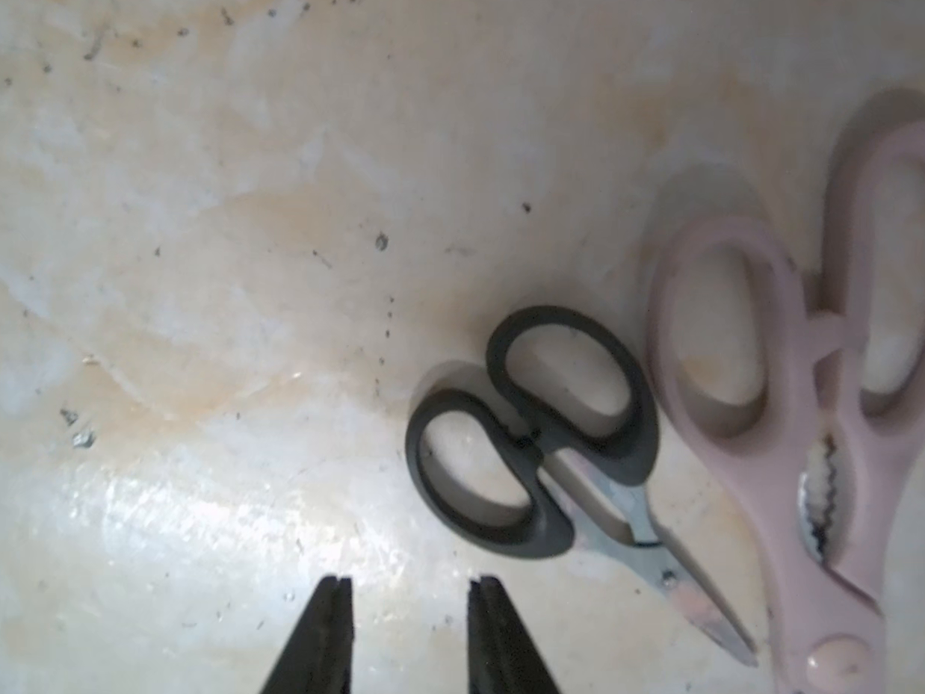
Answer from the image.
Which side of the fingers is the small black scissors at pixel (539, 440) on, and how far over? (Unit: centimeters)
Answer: Around 3.7 centimetres to the right.
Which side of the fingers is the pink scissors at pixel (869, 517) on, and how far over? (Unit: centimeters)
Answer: Around 11.9 centimetres to the right.
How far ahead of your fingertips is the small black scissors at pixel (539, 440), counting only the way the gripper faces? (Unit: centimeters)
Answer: Estimated 3.9 centimetres.
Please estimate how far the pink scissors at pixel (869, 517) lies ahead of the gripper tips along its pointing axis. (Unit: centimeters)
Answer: Roughly 3.0 centimetres ahead of the tips.
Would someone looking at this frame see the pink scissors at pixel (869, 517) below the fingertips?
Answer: No.
